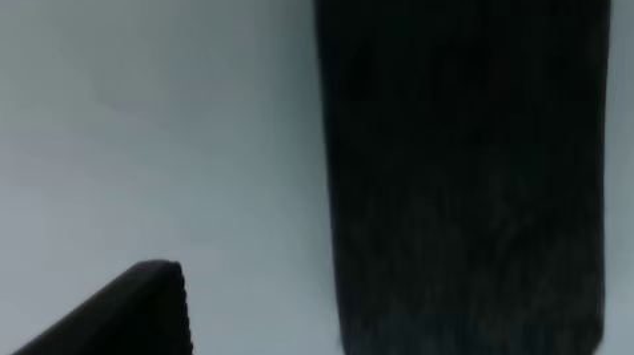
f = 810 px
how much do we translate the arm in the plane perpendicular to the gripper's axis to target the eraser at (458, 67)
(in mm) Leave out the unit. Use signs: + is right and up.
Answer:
(+2, +23)
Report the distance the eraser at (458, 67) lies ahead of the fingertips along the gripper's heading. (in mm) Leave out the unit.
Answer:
31
